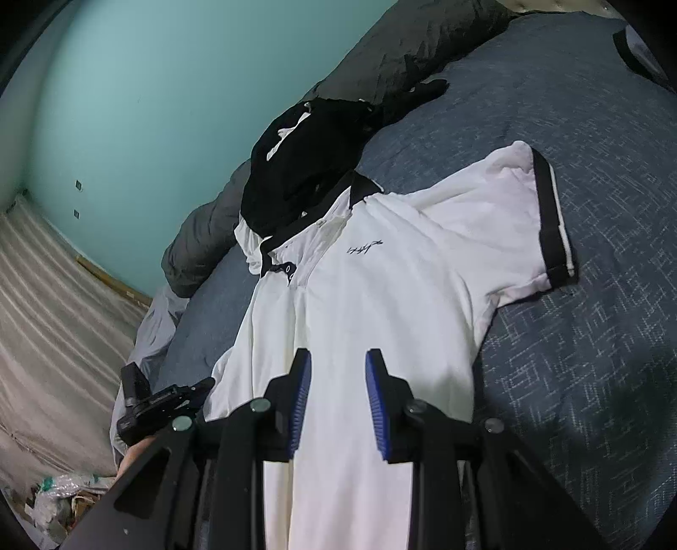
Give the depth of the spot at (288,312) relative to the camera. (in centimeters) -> About 31.7 cm.
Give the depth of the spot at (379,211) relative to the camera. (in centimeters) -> About 28.9 cm.
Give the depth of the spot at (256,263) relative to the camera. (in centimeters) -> About 54.5 cm.
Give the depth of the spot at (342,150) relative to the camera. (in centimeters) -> About 51.4 cm.
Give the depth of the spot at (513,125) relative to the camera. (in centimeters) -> About 21.2 cm.
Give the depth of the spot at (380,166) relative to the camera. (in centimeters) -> About 41.5 cm.
